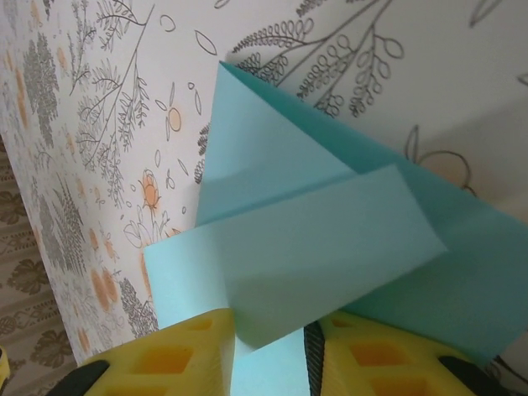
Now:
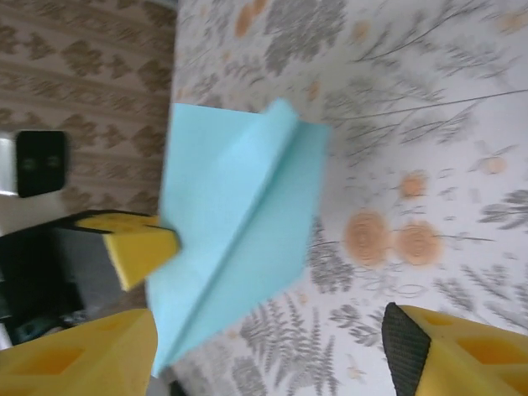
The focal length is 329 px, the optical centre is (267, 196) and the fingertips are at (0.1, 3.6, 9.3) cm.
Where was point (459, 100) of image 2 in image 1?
[127, 68]
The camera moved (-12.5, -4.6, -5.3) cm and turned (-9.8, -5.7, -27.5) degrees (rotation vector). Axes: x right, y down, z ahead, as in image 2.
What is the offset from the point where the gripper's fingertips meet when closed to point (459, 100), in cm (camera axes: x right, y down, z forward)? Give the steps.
In image 1: (127, 68)
Lens distortion: small
With the camera's turn undone = (127, 68) rotated by (9.8, 5.7, 27.5) degrees = (244, -44)
Shift in x = 244 - 459 = -215 px
Pixels from centre = 244 - 267 = -23 px
Depth = (focal length * move right - pixels from centre * move ahead) / shift = (329 * (-12.5) - (-23) * (-5.3)) / (-215) = (-4112.5 - 121.9) / (-215) = -4234.4 / (-215) = 19.7 cm
Right of the camera ~ 11.6 cm
Down from the camera ~ -5.9 cm
From the fingertips = (right, down, depth) - fingertips = (11.6, -5.9, 19.7) - (0.1, 3.6, 9.3) = (11.5, -9.5, 10.4) cm
Between the fingers? no
